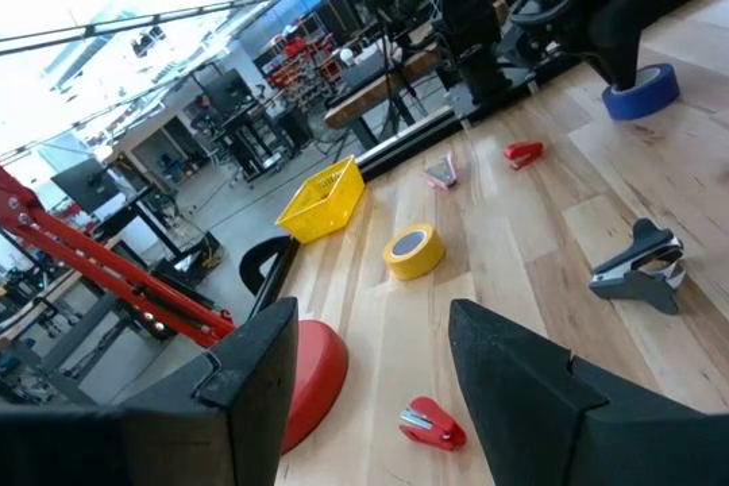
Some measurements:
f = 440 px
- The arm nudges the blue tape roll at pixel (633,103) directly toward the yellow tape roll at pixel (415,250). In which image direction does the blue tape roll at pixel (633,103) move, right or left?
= left
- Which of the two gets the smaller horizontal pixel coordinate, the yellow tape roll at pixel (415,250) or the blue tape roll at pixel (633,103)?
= the yellow tape roll
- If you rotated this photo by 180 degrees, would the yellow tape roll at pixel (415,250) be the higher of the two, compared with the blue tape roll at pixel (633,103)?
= yes
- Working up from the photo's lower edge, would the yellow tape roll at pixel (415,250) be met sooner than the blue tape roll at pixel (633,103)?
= yes
